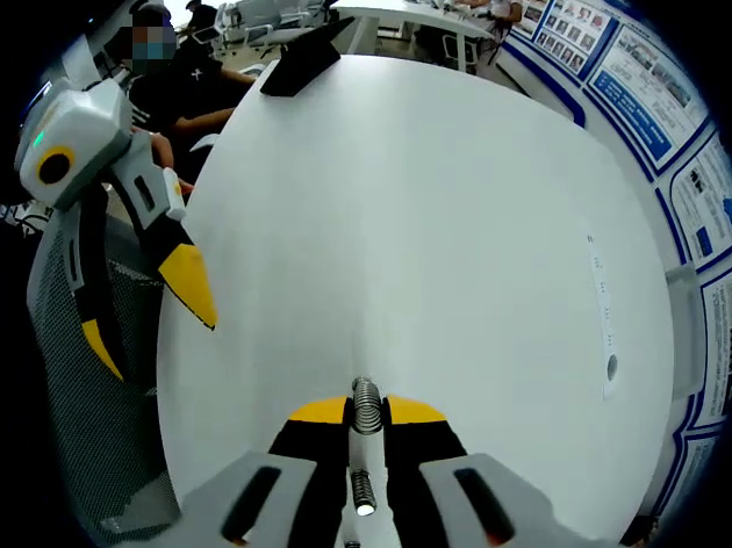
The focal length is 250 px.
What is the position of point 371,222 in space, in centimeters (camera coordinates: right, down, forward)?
(0.5, -5.1, 24.0)

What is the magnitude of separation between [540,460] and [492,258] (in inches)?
9.87

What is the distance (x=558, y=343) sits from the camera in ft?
0.70

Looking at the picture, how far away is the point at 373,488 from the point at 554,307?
10.84 inches

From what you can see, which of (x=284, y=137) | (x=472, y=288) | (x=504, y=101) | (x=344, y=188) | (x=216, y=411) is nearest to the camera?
(x=216, y=411)

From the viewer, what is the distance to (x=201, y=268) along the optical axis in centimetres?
10.5

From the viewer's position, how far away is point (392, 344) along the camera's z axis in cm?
20.2

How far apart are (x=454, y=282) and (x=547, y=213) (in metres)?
0.21

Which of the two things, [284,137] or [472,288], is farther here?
[284,137]

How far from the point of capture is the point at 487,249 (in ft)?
0.80

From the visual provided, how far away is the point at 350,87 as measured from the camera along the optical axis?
33.5cm

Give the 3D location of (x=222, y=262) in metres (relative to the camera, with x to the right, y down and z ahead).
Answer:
(-0.142, -0.012, 0.214)

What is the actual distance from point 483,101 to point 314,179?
408 millimetres

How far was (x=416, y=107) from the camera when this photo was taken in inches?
12.80

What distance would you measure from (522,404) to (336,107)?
45.4cm

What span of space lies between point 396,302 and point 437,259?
6.1cm

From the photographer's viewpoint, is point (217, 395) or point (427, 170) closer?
point (217, 395)

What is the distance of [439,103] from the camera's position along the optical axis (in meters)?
0.34

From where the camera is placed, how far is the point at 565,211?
11.22 inches

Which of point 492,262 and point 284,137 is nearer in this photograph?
point 492,262

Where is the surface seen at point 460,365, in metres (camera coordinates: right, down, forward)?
(0.086, 0.082, 0.199)

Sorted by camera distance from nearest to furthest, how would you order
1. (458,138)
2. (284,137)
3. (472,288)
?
(472,288), (284,137), (458,138)

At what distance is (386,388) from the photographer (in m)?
0.19
